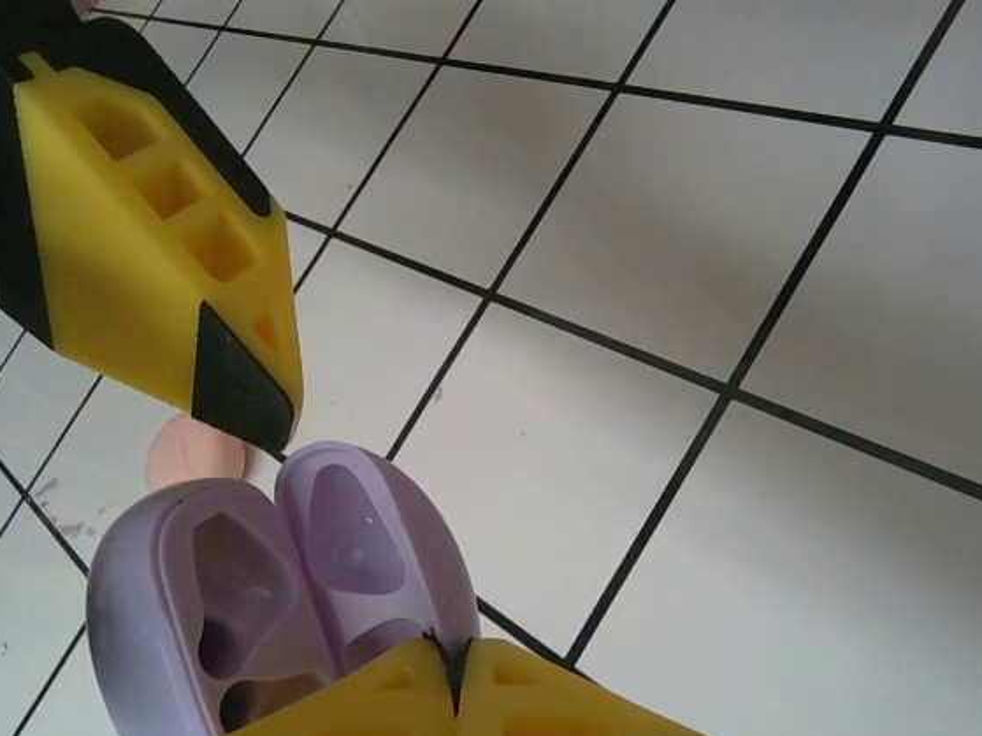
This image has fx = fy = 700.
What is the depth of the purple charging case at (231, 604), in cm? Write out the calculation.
Actual span ≈ 4.7 cm
Edge pixels: (95, 669), (434, 509)
Apparent span = √((434 - 95)² + (669 - 509)²) = 375 px
Distance from the camera = focal length × actual span / apparent span = 700 × 4.7 / 375 = 8.8 cm
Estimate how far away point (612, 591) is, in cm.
21.4
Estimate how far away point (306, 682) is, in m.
0.093
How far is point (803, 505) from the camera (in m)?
0.197
